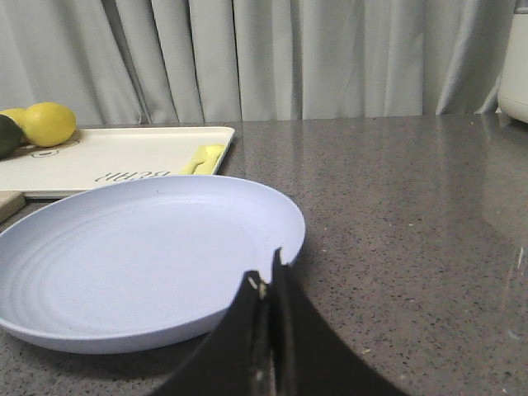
Horizontally speaking, is the plate near column 127, row 266 right of the tool tip? Answer yes or no.
=> no
How far does the arm still need to advance before the fingertips are even with the plate near column 127, row 266?
=> approx. 0.173 metres
